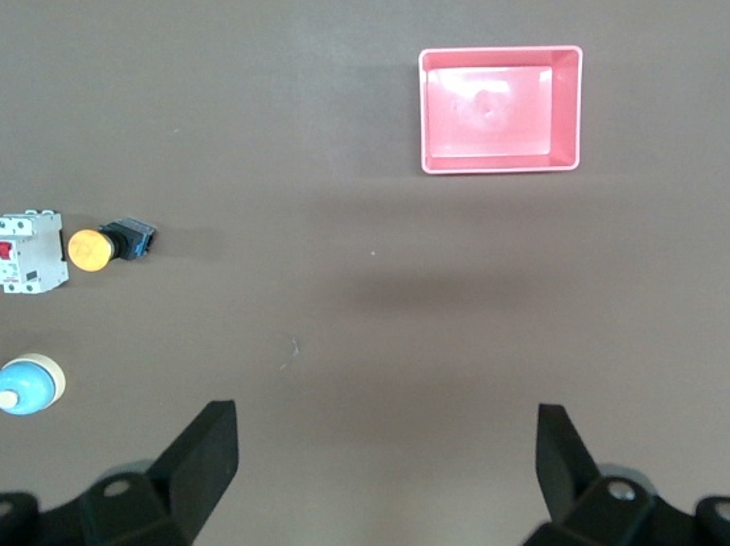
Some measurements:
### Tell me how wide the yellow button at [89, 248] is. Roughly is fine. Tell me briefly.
I'd estimate 0.04 m.

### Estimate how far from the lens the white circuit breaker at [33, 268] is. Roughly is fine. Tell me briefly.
Around 0.50 m.

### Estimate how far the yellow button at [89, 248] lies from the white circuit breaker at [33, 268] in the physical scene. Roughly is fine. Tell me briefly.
roughly 0.09 m

